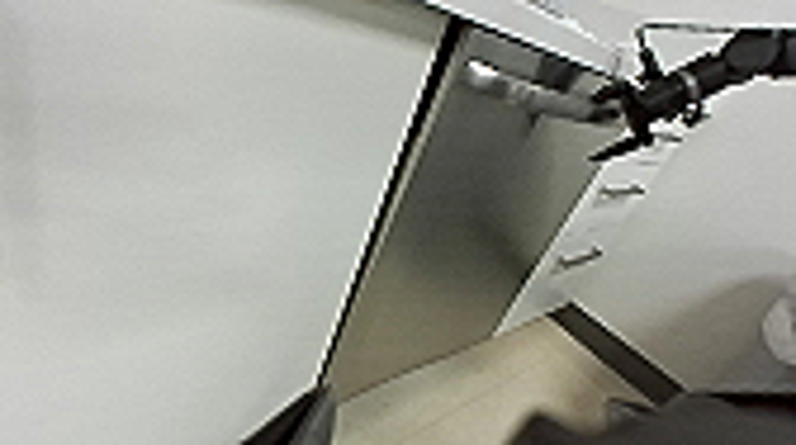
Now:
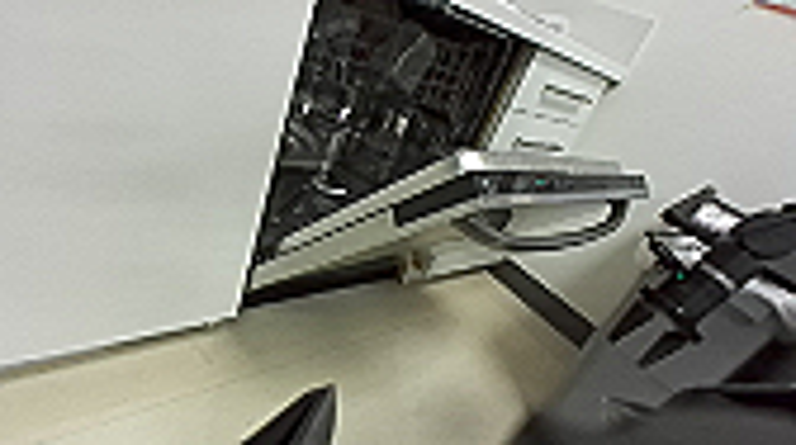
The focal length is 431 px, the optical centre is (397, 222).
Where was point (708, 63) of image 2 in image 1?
out of view
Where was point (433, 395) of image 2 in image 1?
out of view
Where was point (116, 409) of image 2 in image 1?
out of view
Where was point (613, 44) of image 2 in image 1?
hidden
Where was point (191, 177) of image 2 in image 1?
[270, 293]
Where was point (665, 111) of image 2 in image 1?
[767, 148]
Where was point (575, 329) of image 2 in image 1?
[653, 384]
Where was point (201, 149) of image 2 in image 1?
[283, 260]
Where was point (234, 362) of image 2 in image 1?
out of view
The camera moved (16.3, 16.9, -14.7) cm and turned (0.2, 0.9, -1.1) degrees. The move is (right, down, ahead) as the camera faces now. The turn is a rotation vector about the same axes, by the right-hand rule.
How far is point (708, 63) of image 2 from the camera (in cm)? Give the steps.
Same point in image 1: out of view, so can't triangulate
Depth by eye ~ 125.4 cm
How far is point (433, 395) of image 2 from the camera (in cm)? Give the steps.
Same point in image 1: out of view, so can't triangulate
Depth by eye ~ 112.6 cm
